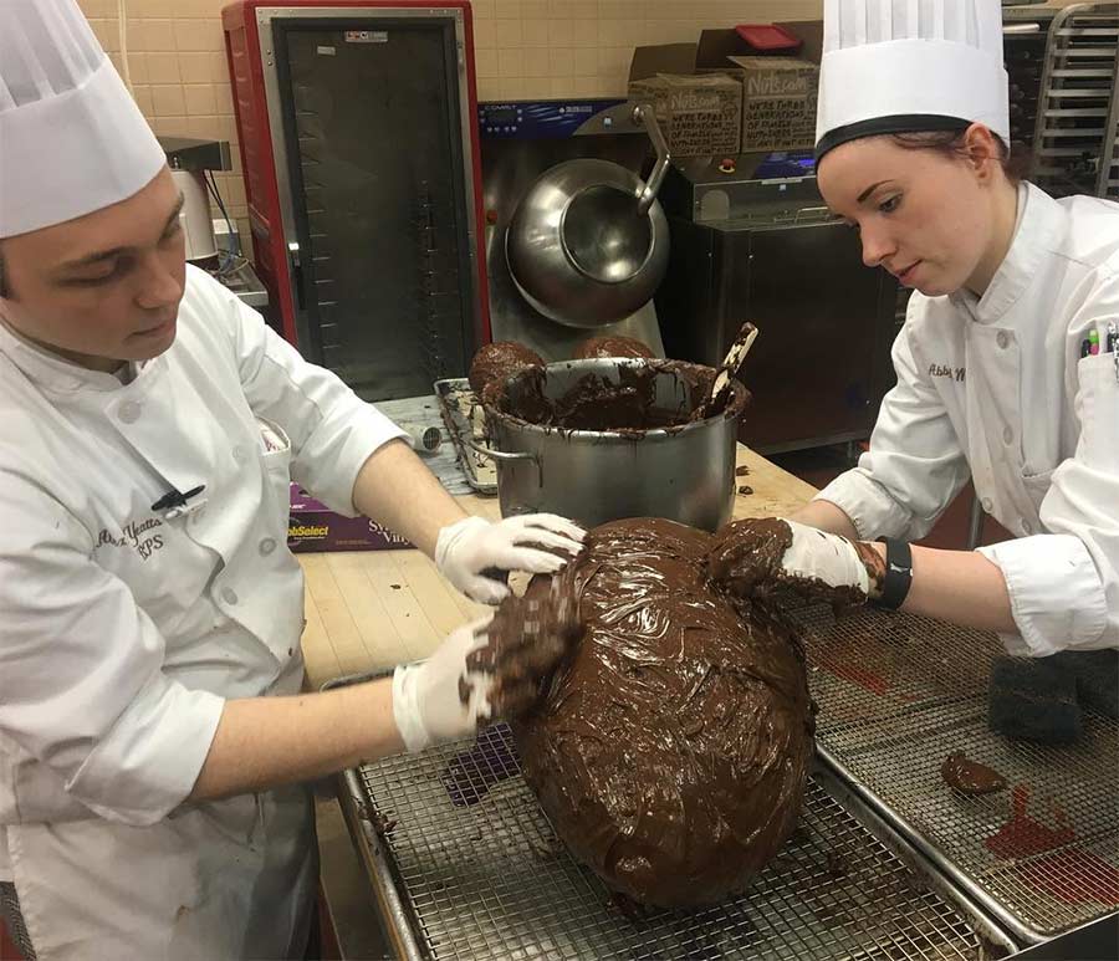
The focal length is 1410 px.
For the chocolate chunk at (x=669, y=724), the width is 0.3 meters.
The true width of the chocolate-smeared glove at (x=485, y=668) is 0.1 meters.
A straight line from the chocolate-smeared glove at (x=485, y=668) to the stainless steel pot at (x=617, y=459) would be 0.4 meters long.
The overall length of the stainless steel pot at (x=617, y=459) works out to 0.3 meters.
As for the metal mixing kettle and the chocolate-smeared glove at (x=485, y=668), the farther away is the metal mixing kettle.
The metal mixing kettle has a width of 0.4 meters.
